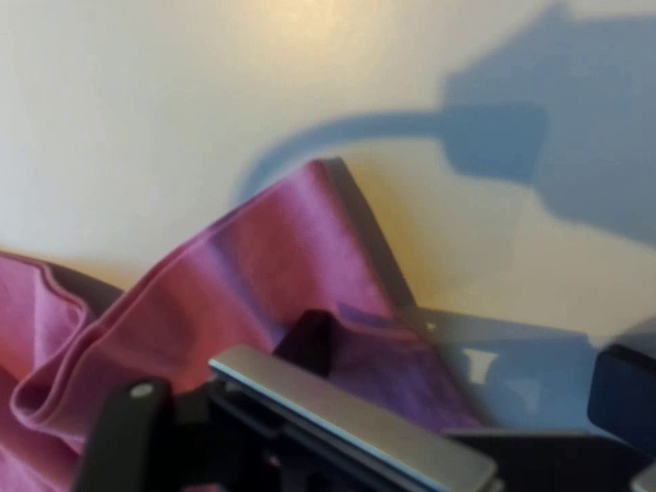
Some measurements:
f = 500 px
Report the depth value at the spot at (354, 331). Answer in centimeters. 13.8 cm
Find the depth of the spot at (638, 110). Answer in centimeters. 9.8 cm
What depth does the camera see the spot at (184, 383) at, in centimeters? 15.8 cm
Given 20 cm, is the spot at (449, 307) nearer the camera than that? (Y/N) Y
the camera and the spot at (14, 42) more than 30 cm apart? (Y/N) N
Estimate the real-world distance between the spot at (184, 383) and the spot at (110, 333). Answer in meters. 0.027 m
